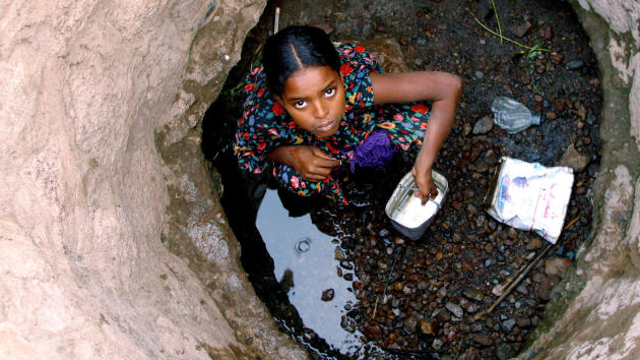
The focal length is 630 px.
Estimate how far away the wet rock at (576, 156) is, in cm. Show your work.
Edges: (563, 152), (586, 166)
True size ~ 11.4 cm
Size in pixels = sqrt((586 - 563)**2 + (166 - 152)**2) = 27 px
Distance from the camera = focal length * true size / size in pixels = 630 * 11.4 / 27 = 266.0 cm
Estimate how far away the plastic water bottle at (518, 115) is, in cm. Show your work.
Edges: (493, 99), (539, 124)
True size ~ 22.4 cm
Size in pixels = sqrt((539 - 493)**2 + (124 - 99)**2) = 52 px
Distance from the camera = focal length * true size / size in pixels = 630 * 22.4 / 52 = 271.4 cm
